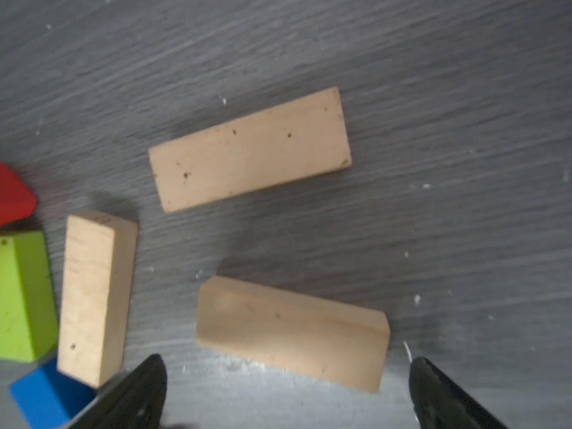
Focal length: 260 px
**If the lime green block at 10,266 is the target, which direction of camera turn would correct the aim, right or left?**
left

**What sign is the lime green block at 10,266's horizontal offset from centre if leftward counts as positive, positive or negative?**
positive

